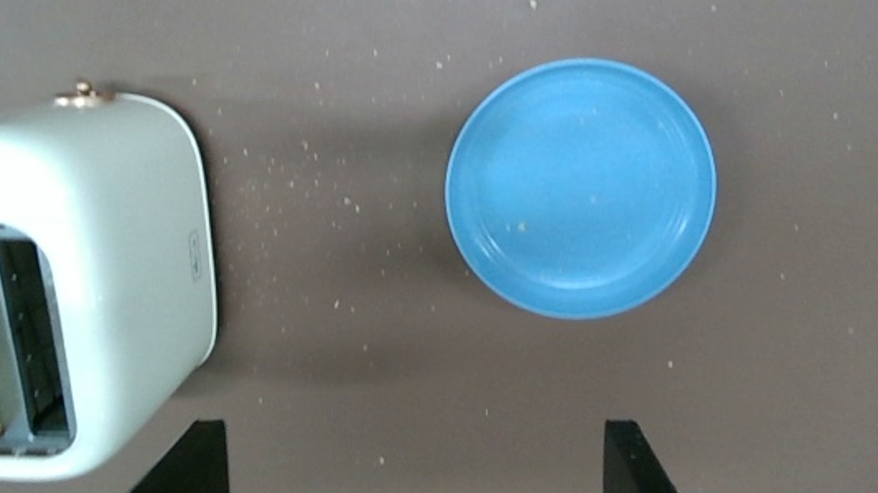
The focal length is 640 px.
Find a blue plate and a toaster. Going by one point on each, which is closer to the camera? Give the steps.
Blue plate: pixel (582, 172), depth ≈ 48.5 cm
Toaster: pixel (70, 200), depth ≈ 35.1 cm
Compare the depths: 35.1 < 48.5
Closer: toaster
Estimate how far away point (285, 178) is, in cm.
50.5
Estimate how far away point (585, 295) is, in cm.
50.4
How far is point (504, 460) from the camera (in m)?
0.563
